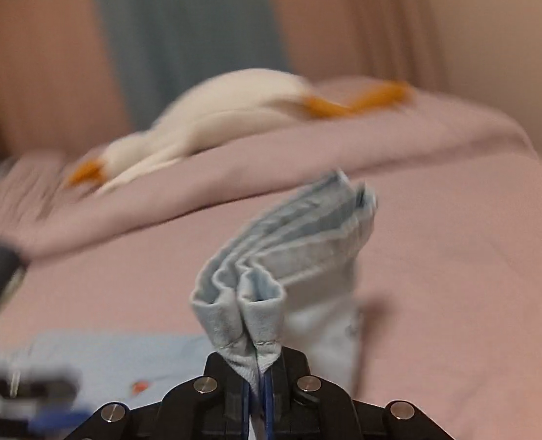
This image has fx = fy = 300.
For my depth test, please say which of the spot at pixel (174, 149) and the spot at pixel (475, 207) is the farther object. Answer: the spot at pixel (174, 149)
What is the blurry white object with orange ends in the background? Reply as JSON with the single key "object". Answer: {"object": "plush goose"}
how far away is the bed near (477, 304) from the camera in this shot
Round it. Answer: 21cm
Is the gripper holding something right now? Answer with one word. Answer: Yes
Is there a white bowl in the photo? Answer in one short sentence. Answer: No, there is no white bowl in the photo.
